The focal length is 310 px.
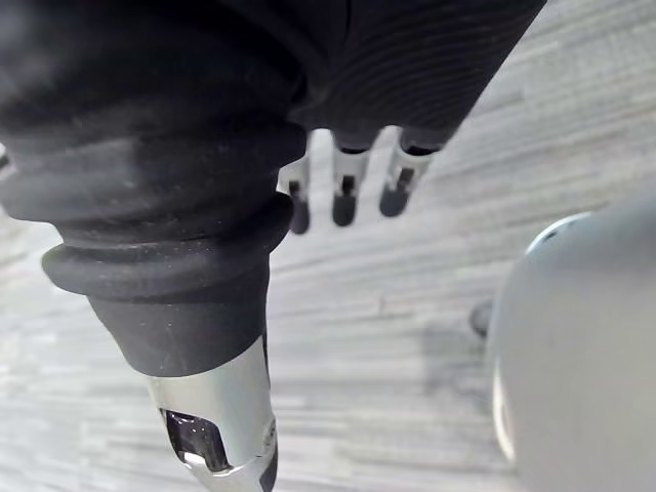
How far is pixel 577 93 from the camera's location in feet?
1.643

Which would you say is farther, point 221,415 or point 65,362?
point 65,362

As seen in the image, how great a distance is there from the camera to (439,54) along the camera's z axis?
7.1 cm

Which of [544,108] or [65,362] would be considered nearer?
[544,108]

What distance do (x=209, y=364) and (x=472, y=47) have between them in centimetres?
9.0

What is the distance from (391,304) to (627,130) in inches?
18.20

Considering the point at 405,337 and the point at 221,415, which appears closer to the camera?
the point at 221,415

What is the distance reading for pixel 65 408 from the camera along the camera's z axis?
1132mm

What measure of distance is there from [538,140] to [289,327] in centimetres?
59.6

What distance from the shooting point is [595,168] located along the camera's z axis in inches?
18.93

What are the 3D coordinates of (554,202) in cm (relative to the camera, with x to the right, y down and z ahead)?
(38.0, -8.9, 50.1)

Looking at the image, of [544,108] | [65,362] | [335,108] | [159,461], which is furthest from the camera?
[65,362]

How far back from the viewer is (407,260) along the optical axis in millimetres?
599

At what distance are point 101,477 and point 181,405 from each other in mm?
1315

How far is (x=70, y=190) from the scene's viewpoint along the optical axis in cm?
4.6

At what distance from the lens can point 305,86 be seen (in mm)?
67

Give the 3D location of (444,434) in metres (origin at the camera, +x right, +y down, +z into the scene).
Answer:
(0.217, 0.309, 0.540)

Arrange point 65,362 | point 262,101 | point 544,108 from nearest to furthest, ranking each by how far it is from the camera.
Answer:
point 262,101
point 544,108
point 65,362

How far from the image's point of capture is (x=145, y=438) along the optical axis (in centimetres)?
90.1

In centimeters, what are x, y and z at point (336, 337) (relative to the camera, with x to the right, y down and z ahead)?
(3.6, 16.9, 65.3)

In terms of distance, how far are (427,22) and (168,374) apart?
89 millimetres

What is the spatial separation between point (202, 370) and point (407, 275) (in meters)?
0.566

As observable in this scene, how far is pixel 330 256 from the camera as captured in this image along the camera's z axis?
68.0 centimetres
